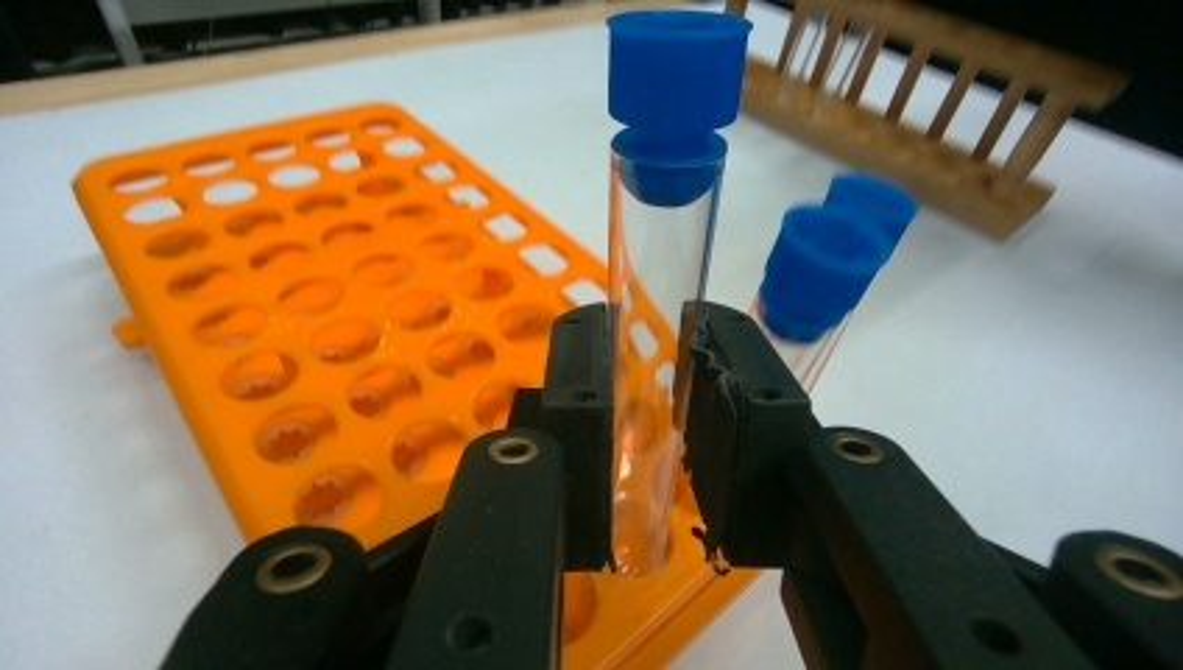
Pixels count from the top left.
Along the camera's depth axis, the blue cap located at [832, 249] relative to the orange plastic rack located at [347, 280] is closer.
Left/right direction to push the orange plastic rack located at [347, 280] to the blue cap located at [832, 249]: right.
